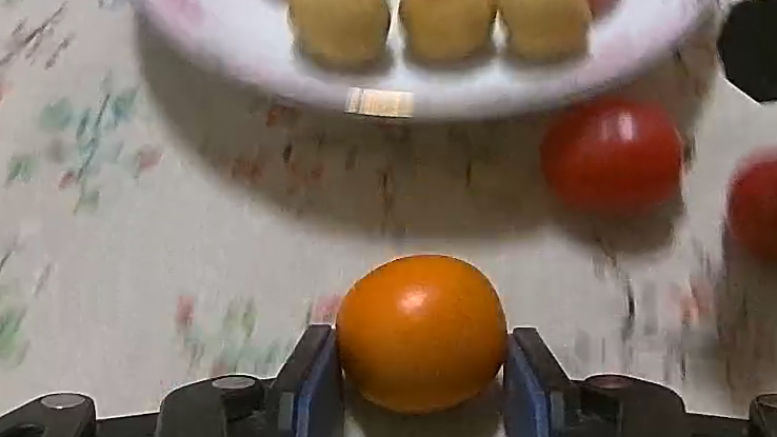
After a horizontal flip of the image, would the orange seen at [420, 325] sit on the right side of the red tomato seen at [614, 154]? yes
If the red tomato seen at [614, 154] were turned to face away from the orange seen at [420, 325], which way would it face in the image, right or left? right
